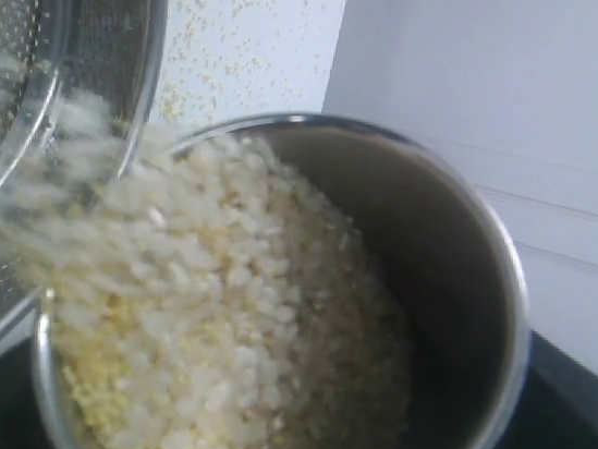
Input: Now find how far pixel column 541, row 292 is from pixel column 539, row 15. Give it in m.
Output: The Euclidean distance from pixel column 539, row 15 to pixel column 541, row 292 measures 0.443 metres.
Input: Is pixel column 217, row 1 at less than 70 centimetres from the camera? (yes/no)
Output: yes
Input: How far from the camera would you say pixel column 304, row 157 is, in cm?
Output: Pixel column 304, row 157 has a depth from the camera of 9.8 centimetres.
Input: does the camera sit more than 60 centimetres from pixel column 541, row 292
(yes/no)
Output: yes
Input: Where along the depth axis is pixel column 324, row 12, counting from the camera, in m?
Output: From where the picture was taken, pixel column 324, row 12 is about 0.422 metres away.
